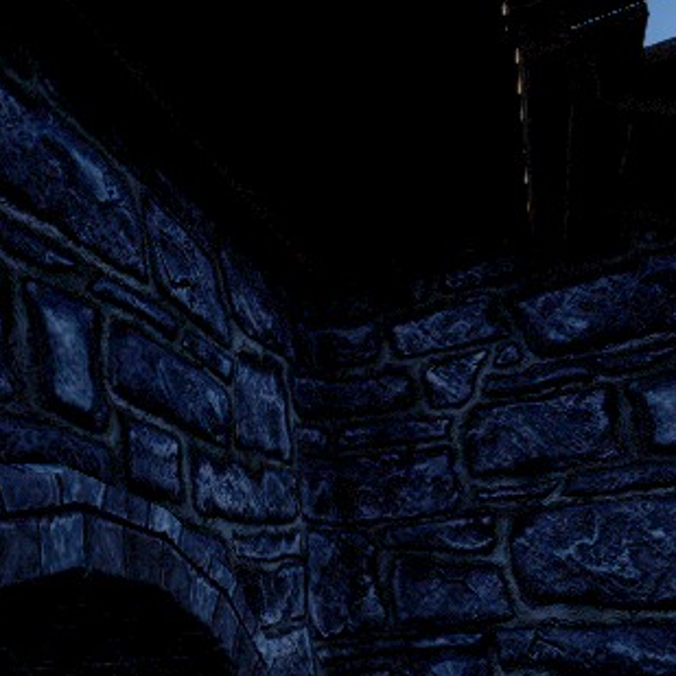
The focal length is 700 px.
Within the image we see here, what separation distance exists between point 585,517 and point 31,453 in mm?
3397

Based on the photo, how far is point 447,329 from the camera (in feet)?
15.7

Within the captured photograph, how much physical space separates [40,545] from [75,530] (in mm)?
160

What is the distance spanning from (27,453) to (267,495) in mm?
1875

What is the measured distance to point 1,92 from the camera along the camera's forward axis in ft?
7.26

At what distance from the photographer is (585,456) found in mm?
4353

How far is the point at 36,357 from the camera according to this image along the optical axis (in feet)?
6.63

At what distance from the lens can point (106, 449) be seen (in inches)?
88.5

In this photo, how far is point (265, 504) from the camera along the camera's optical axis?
3.53 metres

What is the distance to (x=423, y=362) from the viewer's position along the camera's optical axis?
4777 millimetres

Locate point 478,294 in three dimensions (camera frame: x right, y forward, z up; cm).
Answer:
(86, 480, 23)

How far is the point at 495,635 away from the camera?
4.18m

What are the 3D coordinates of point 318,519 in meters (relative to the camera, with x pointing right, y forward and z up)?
(-0.13, 4.29, -1.15)

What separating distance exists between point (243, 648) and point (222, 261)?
6.43 ft

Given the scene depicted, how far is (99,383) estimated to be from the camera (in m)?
2.31

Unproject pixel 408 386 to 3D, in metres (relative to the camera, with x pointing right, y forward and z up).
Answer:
(0.44, 4.76, -0.35)

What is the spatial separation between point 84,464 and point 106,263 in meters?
0.80

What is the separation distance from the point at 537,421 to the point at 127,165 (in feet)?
9.33
